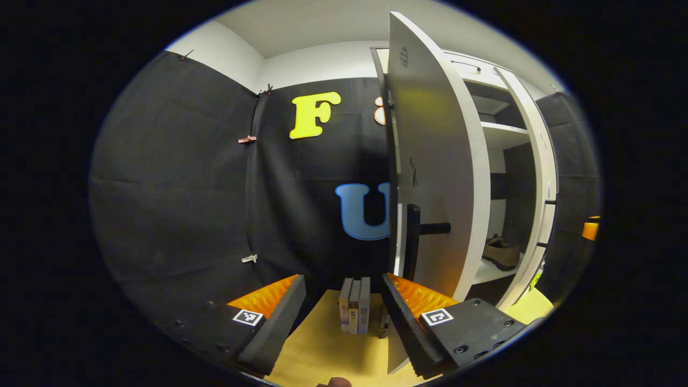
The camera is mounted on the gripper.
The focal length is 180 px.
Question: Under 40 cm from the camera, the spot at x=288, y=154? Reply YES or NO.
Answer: NO

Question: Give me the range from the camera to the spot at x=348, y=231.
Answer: 87.5 cm

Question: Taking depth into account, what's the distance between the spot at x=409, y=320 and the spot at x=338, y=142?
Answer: 89.2 cm

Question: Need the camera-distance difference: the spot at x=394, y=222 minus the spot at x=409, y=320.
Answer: 28.9 cm

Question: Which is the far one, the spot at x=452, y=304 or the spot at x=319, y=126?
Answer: The spot at x=319, y=126

